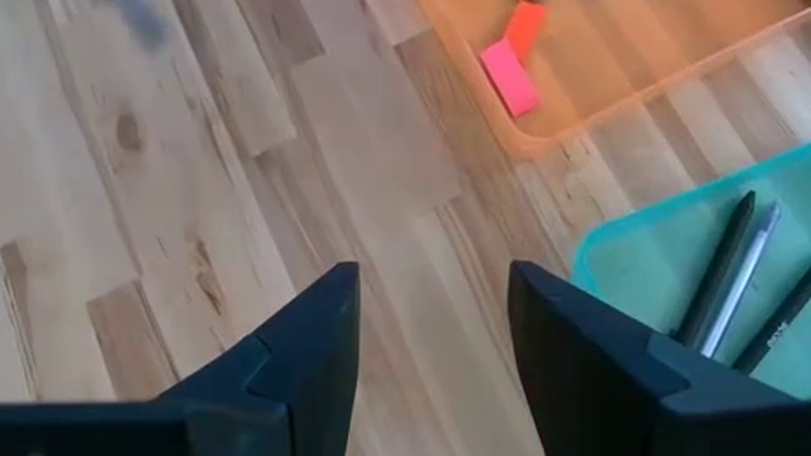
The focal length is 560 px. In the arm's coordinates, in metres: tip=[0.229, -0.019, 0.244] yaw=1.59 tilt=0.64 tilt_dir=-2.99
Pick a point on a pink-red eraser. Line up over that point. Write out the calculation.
Pink-red eraser: at (499, 58)
Going straight down, the gripper lands at: (444, 327)
Error right in the image ≈ 0.041 m
Error up in the image ≈ 0.179 m
Image right, in the arm's axes = (cos(yaw), sin(yaw)) = (cos(1.59), sin(1.59)) = (-0.019, 1.000)
Image up, in the arm's axes = (-sin(yaw), cos(yaw)) = (-1.000, -0.019)
Move = error right * image right + error up * image up = 0.041 * (-0.019, 1.000) + 0.179 * (-1.000, -0.019) = (-0.180, 0.038) m
Target = tip + move = (0.229, -0.019) + (-0.180, 0.038) = (0.049, 0.019) m
Distance to move = sqrt((-0.180)^2 + 0.038^2) = 0.184 m
Lined up before the move (within 0.02 m)? 0.184 >= 0.02, so no
